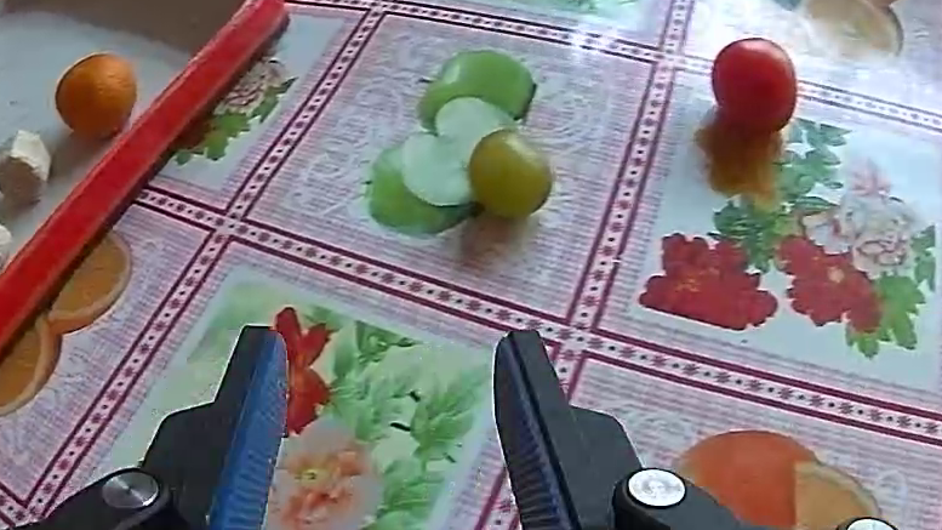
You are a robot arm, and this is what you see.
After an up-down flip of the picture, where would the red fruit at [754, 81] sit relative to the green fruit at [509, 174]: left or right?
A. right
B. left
A
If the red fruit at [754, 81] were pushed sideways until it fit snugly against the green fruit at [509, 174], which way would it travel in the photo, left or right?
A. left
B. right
A
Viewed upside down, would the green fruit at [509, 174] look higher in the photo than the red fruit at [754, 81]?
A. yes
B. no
A
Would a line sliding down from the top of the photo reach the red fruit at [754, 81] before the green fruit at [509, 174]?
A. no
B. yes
B
